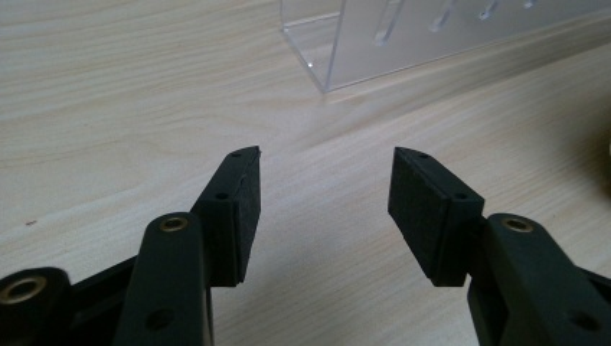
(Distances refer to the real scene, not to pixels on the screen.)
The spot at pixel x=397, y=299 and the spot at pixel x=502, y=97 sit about 153 millimetres from each other.
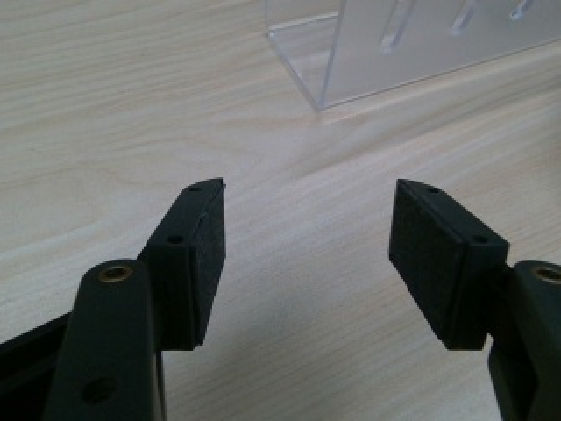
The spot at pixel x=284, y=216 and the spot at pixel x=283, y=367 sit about 57 millimetres from each other.
